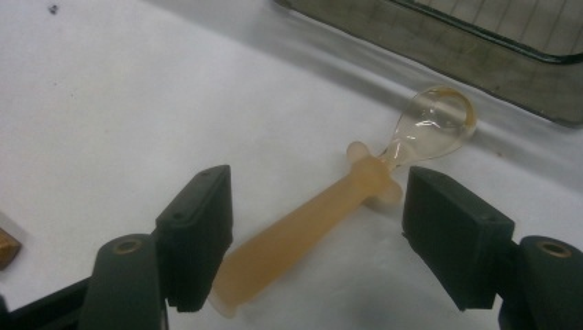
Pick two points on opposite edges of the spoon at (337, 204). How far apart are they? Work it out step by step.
Real size ~ 13.1 cm
Edge pixels: (219, 310), (462, 94)
Size in the image = sqrt((462 - 219)**2 + (310 - 94)**2) = 325 px
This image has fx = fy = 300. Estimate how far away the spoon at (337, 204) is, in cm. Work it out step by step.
Depth = focal length * real size / size in the image = 300 * 13.1 / 325 = 12.1 cm
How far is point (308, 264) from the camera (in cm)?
12.0
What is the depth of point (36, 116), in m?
0.14
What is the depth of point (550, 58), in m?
0.09
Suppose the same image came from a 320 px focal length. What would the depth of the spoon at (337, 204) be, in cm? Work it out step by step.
Depth = focal length * real size / size in the image = 320 * 13.1 / 325 = 12.9 cm
